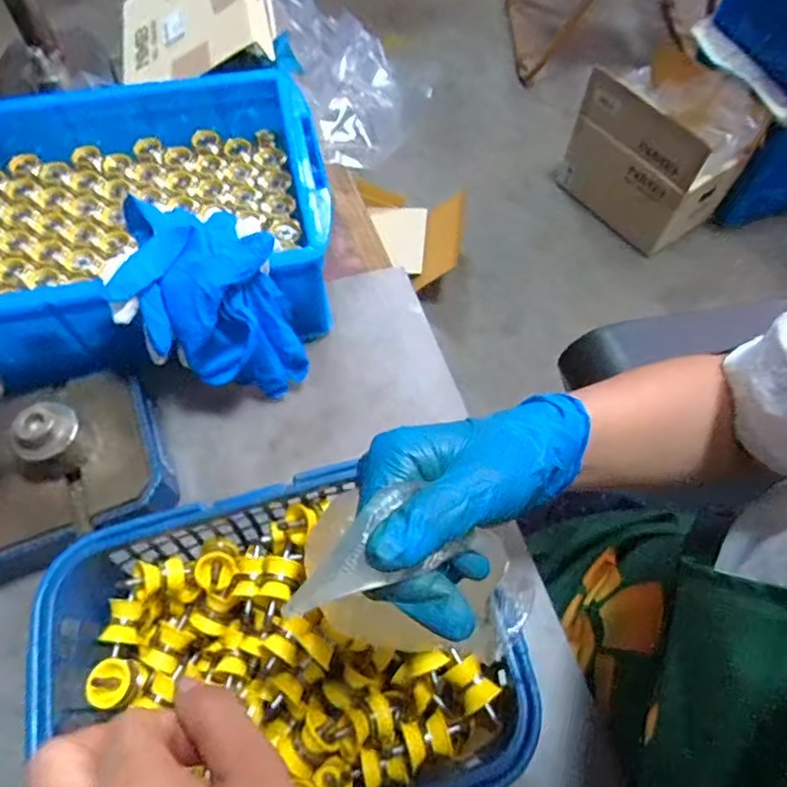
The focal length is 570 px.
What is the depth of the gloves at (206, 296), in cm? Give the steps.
Opposite edges: (107, 299), (301, 340)
True size ≈ 15.5 cm
Apparent size = √((301 − 107)² + (340 − 299)²) = 198 px
Distance from the camera = focal length × true size / apparent size = 570 × 15.5 / 198 = 44.6 cm
